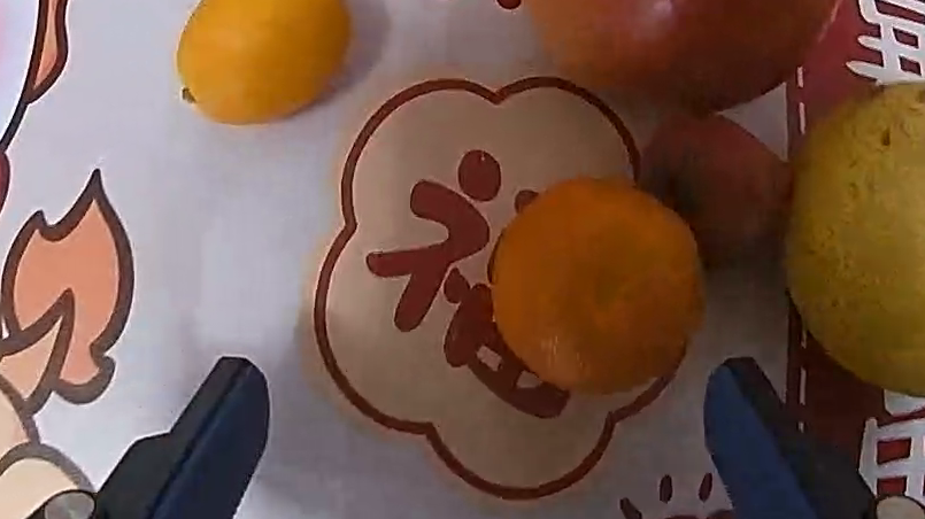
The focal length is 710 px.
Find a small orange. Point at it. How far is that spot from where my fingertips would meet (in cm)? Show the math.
Where the fingertips would meet: at (478, 371), depth: about 13.1 cm
Small orange: at (595, 270), depth: about 12.0 cm
Forward = object depth - fingertip depth = 12.0 - 13.1 = -1.1 cm
Right of the fingertips: about 2.0 cm
Down from the fingertips: about -2.1 cm
Straight-line distance = sqrt(forward^2 + right^2 + down^2) = sqrt((-1.1)^2 + 2.0^2 + (-2.1)^2) = 3.1 cm
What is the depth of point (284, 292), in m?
0.142
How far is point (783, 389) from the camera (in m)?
0.151
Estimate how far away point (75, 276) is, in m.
0.136
